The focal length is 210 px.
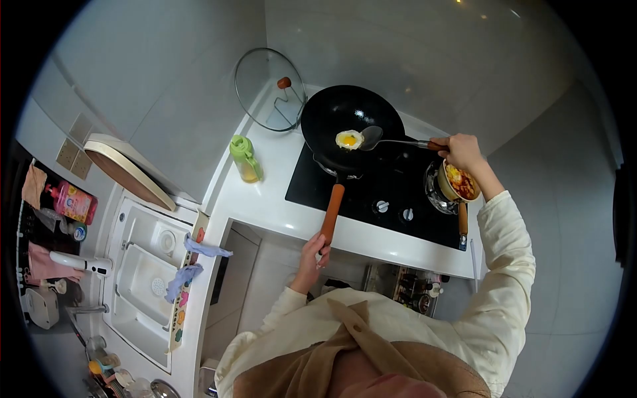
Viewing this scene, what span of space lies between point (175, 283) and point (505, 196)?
0.781m

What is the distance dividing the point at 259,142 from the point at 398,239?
1.925 feet

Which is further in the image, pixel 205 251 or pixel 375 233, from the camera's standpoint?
pixel 375 233

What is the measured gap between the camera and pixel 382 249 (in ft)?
2.025

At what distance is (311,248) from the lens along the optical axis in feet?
1.445

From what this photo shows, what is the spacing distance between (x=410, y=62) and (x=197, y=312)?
129.1 centimetres

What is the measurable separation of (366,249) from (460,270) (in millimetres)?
423

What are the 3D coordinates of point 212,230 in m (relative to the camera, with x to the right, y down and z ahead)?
(-0.330, 0.052, 0.576)

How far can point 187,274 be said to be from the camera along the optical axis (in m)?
0.467

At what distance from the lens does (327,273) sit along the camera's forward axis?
4.416ft

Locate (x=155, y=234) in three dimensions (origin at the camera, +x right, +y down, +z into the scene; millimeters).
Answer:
(-736, 95, 709)

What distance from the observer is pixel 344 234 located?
619mm

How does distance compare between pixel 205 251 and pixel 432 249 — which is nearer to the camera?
pixel 205 251

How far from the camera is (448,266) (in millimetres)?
631

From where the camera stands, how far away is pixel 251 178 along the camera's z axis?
606 mm

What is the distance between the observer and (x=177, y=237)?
0.741 meters

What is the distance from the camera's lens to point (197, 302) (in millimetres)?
504

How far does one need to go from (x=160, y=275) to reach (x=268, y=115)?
78.9cm

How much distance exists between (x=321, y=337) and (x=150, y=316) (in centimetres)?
78.7

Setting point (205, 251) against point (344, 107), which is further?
point (344, 107)

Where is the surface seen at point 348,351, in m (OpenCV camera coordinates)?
(0.040, 0.181, 0.220)
